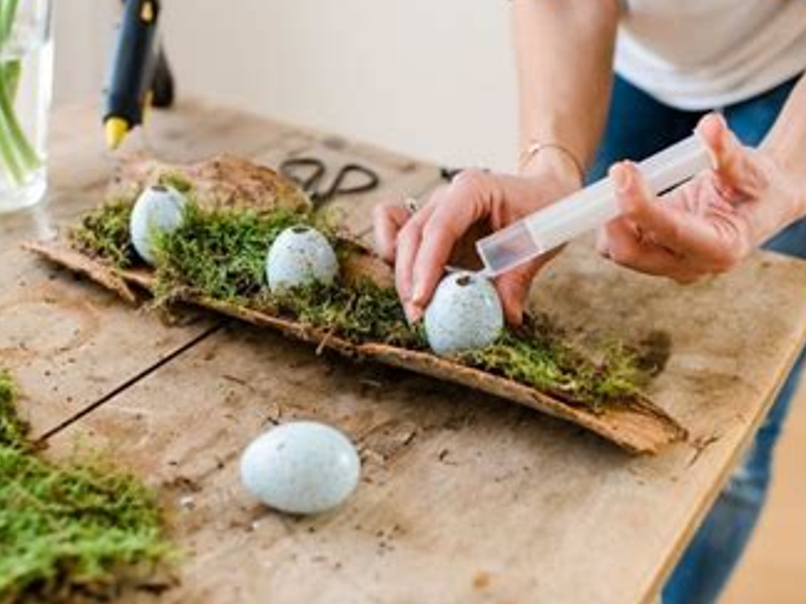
camera depth of the moss clump located at (356, 302): 1.19 m
depth of the wooden plank located at (277, 192): 1.31 m
